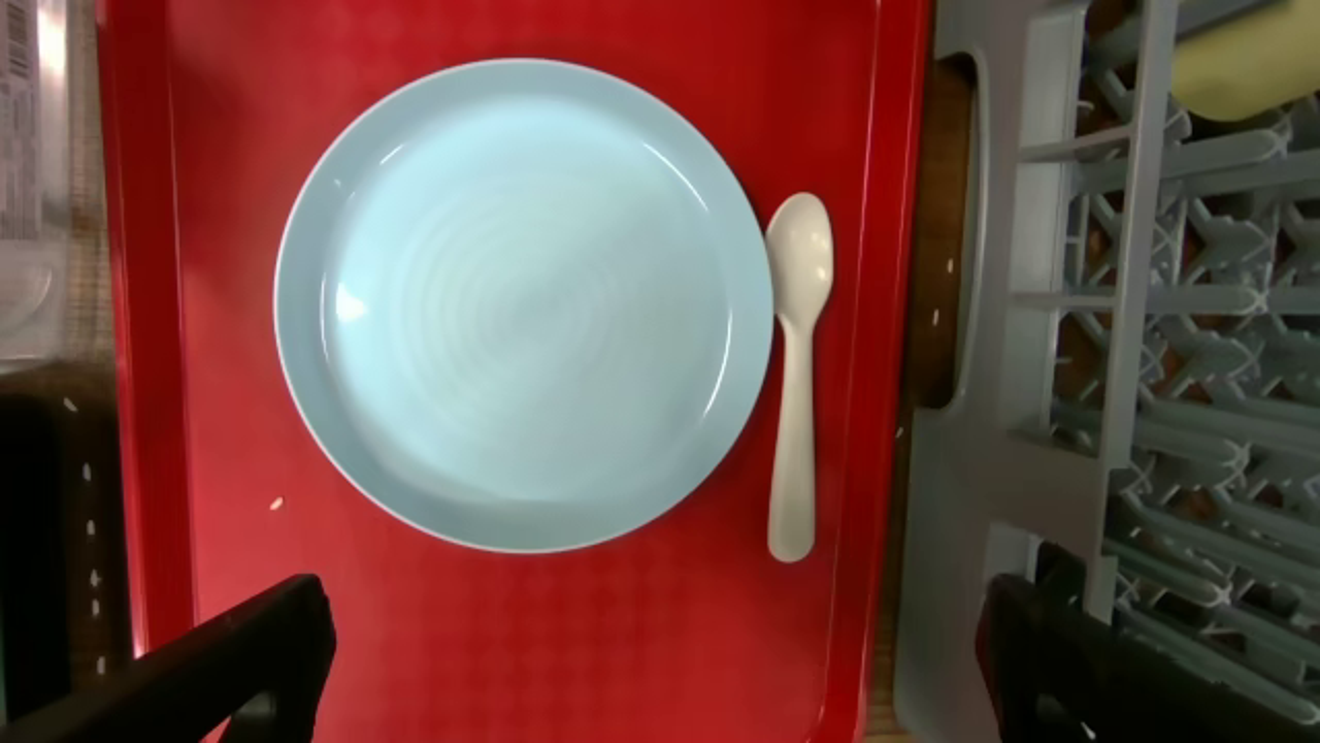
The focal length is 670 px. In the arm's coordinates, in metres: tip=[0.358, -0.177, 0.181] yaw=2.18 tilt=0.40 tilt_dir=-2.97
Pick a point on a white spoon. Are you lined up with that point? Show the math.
White spoon: pixel (795, 372)
Going straight down, the gripper lands at: (580, 409)
Error right in the image ≈ 0.091 m
Error up in the image ≈ 0.016 m
Image right, in the arm's axes = (cos(yaw), sin(yaw)) = (cos(2.18), sin(2.18)) = (-0.572, 0.820)
Image up, in the arm's axes = (-sin(yaw), cos(yaw)) = (-0.820, -0.572)
Move = error right × image right + error up × image up = 0.091 × (-0.572, 0.820) + 0.016 × (-0.820, -0.572) = (-0.065, 0.065) m
New position = tip + move = (0.358, -0.177) + (-0.065, 0.065) = (0.293, -0.112) m
Length of the move = √((-0.065)² + 0.065²) = 0.092 m
Lined up (within 0.02 m)? 0.092 ≥ 0.02, so no
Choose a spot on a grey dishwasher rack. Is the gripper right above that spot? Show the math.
Grey dishwasher rack: pixel (966, 432)
Going straight down, the gripper lands at: (580, 409)
Error right in the image ≈ 0.157 m
Error up in the image ≈ -0.007 m
Image right, in the arm's axes = (cos(yaw), sin(yaw)) = (cos(2.18), sin(2.18)) = (-0.572, 0.820)
Image up, in the arm's axes = (-sin(yaw), cos(yaw)) = (-0.820, -0.572)
Move = error right × image right + error up × image up = 0.157 × (-0.572, 0.820) + (-0.007) × (-0.820, -0.572) = (-0.084, 0.133) m
New position = tip + move = (0.358, -0.177) + (-0.084, 0.133) = (0.274, -0.044) m
Length of the move = √((-0.084)² + 0.133²) = 0.157 m
Lined up (within 0.02 m)? 0.157 ≥ 0.02, so no
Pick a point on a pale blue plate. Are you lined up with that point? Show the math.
Pale blue plate: pixel (524, 300)
Going straight down, the gripper lands at: (580, 409)
Error right in the image ≈ -0.021 m
Error up in the image ≈ 0.045 m
Image right, in the arm's axes = (cos(yaw), sin(yaw)) = (cos(2.18), sin(2.18)) = (-0.572, 0.820)
Image up, in the arm's axes = (-sin(yaw), cos(yaw)) = (-0.820, -0.572)
Move = error right × image right + error up × image up = -0.021 × (-0.572, 0.820) + 0.045 × (-0.820, -0.572) = (-0.025, -0.043) m
New position = tip + move = (0.358, -0.177) + (-0.025, -0.043) = (0.333, -0.220) m
Length of the move = √((-0.025)² + (-0.043)²) = 0.050 m
Lined up (within 0.02 m)? 0.050 ≥ 0.02, so no
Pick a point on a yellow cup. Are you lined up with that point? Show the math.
Yellow cup: pixel (1248, 60)
Going straight down, the gripper lands at: (580, 409)
Error right in the image ≈ 0.245 m
Error up in the image ≈ 0.136 m
Image right, in the arm's axes = (cos(yaw), sin(yaw)) = (cos(2.18), sin(2.18)) = (-0.572, 0.820)
Image up, in the arm's axes = (-sin(yaw), cos(yaw)) = (-0.820, -0.572)
Move = error right × image right + error up × image up = 0.245 × (-0.572, 0.820) + 0.136 × (-0.820, -0.572) = (-0.252, 0.123) m
New position = tip + move = (0.358, -0.177) + (-0.252, 0.123) = (0.106, -0.054) m
Length of the move = √((-0.252)² + 0.123²) = 0.280 m
Lined up (within 0.02 m)? 0.280 ≥ 0.02, so no
